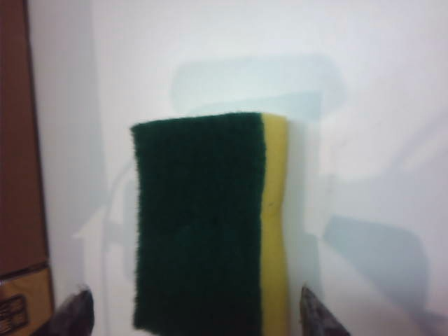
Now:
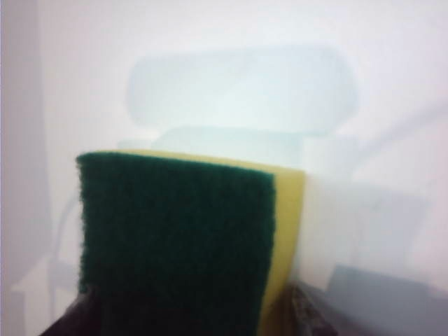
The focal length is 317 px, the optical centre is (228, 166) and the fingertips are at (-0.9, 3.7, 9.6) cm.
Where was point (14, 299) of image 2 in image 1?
[75, 243]
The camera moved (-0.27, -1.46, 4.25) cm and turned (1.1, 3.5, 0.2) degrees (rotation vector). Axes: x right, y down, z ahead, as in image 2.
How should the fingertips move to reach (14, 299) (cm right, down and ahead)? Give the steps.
In image 1: (75, 243)
Lens distortion: small
With the camera's turn undone = (75, 243) rotated by (-1.1, -3.5, -0.2) degrees = (50, 253)
Shift in y = 253 - 299 = -46 px
Pixels from centre = 253 - 166 = 87 px
Depth = (focal length * move down - pixels from centre * move ahead) / shift = (317 * (-1.46) - 87 * 4.25) / (-46) = (-462.82 - 369.75) / (-46) = -832.57 / (-46) = 18.1 cm
Right of the camera = (x - centre x) * depth / focal length = (14 - 228) * 18.1 / 317 = -12.2 cm
Down from the camera = (y - centre y) * depth / focal length = (299 - 166) * 18.1 / 317 = 7.6 cm
Offset = (right, down, depth) - fingertips = (-12.2, 7.6, 18.1) - (-0.9, 3.7, 9.6) = (-11.3, 3.9, 8.5) cm
If I closed now, would that point be between the fingertips? no
